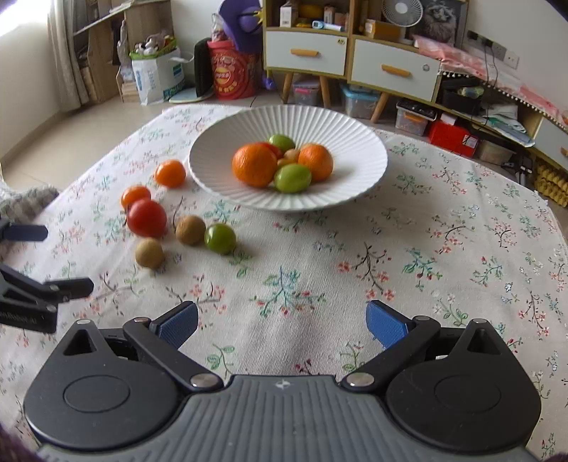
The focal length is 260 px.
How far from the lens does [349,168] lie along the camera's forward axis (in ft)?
0.872

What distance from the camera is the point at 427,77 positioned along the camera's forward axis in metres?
0.804

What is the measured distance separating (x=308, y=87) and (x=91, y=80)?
1712 millimetres

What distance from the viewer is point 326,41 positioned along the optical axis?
85.8cm

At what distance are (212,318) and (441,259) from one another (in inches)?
8.42

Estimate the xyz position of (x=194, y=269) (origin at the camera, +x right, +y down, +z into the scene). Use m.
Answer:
(-0.076, 0.024, 0.220)

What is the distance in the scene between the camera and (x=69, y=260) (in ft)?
0.732

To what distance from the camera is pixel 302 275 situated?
0.699ft

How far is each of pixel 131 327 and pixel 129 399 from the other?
1.52 inches

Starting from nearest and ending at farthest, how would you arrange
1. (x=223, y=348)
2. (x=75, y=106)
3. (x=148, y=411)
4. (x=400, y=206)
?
1. (x=148, y=411)
2. (x=223, y=348)
3. (x=400, y=206)
4. (x=75, y=106)

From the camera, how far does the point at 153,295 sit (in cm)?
20.2

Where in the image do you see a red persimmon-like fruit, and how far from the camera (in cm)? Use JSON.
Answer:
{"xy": [146, 218], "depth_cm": 22.4}

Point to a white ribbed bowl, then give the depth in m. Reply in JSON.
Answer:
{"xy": [220, 142], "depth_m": 0.291}

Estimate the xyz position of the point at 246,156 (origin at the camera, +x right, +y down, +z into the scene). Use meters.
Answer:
(-0.031, -0.077, 0.229)

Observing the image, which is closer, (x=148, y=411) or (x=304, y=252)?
(x=148, y=411)

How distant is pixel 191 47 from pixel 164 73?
11.08 inches

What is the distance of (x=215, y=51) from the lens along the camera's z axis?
3.490 feet

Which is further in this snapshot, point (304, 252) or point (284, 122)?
point (284, 122)

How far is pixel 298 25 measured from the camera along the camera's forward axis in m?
0.869
